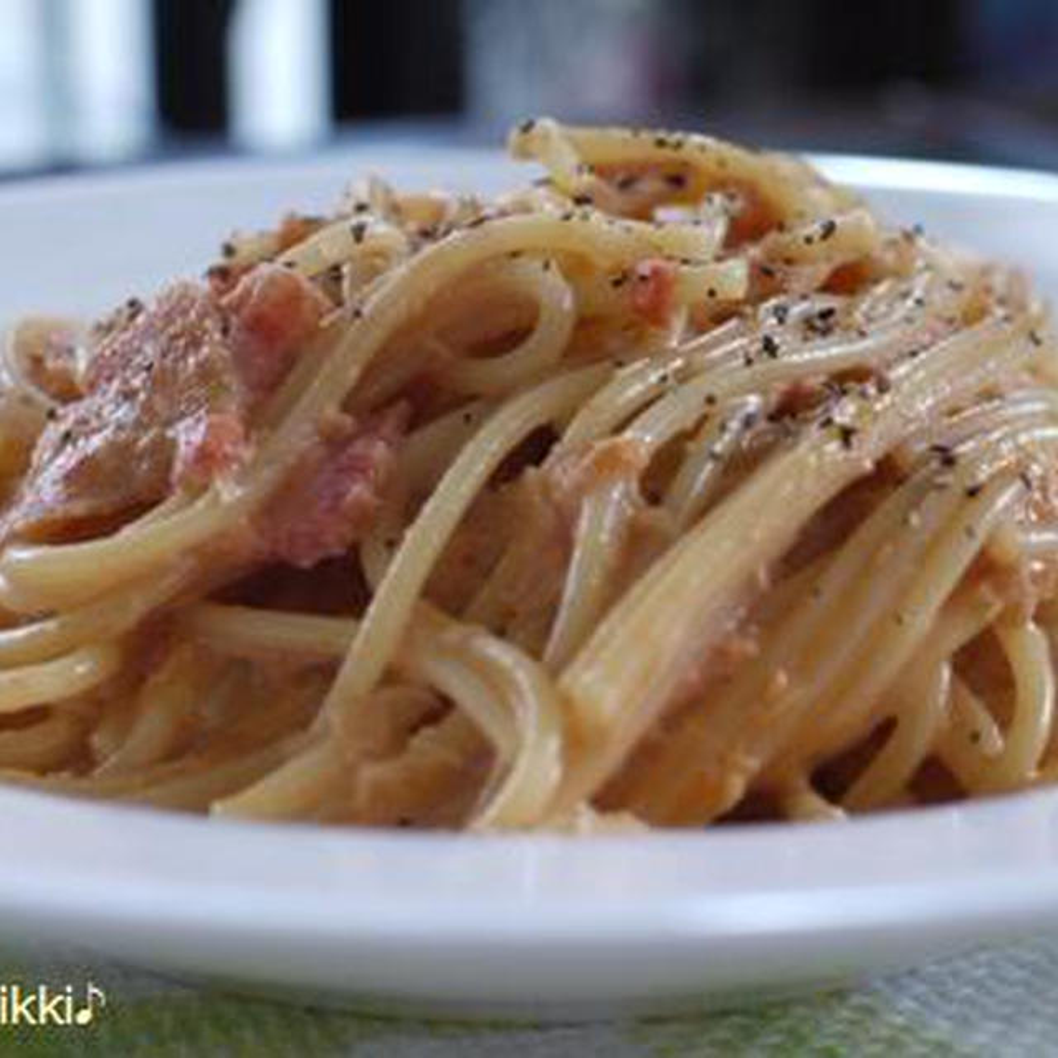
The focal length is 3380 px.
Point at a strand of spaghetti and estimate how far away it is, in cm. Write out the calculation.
Location: (744, 548)
Edges: (562, 792), (992, 319)
Size in the image = √((992 − 562)² + (792 − 319)²) = 639 px
True size ≈ 4.3 cm
Depth = focal length × true size ÷ size in the image = 3380 × 4.3 ÷ 639 = 22.7 cm
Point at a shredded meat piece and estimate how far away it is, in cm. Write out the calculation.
Location: (331, 491)
Edges: (275, 559), (404, 405)
Size in the image = √((404 − 275)² + (559 − 405)²) = 201 px
True size ≈ 1.4 cm
Depth = focal length × true size ÷ size in the image = 3380 × 1.4 ÷ 201 = 23.5 cm
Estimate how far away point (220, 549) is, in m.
0.24
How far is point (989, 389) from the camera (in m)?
0.25
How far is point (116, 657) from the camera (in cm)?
24.2
